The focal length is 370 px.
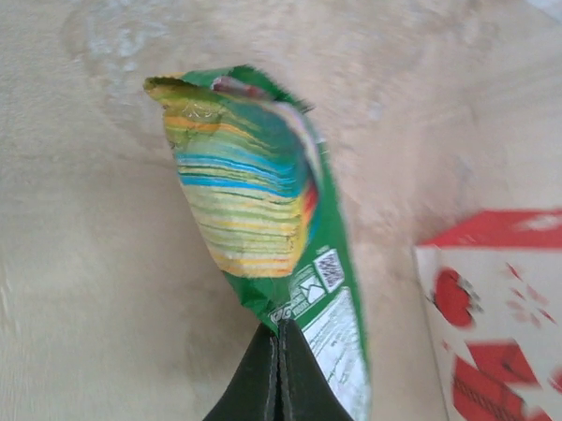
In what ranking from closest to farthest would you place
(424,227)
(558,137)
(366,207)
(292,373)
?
(292,373) → (366,207) → (424,227) → (558,137)

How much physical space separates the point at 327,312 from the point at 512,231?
17.9 centimetres

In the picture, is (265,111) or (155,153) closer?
(265,111)

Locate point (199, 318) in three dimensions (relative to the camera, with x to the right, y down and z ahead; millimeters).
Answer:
(-36, 48, 160)

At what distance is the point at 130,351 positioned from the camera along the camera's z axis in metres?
0.142

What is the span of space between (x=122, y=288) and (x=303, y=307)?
0.255 feet

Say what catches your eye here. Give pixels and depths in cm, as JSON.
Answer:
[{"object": "green bag", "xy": [258, 205], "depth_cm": 8.6}, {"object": "paper bag", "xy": [512, 318], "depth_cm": 20.2}]

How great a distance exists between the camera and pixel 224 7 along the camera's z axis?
0.588ft

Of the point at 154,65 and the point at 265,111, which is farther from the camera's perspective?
the point at 154,65

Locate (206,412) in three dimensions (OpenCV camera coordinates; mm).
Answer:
(-33, 89, 158)

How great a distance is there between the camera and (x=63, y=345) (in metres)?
0.129

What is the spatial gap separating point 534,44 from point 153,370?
1.635ft

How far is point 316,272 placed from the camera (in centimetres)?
11.5

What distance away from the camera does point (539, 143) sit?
0.402 metres

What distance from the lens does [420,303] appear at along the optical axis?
25.4 cm

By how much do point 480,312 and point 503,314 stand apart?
0.013m

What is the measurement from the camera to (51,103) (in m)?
0.132

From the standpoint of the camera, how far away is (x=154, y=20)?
15.8 cm
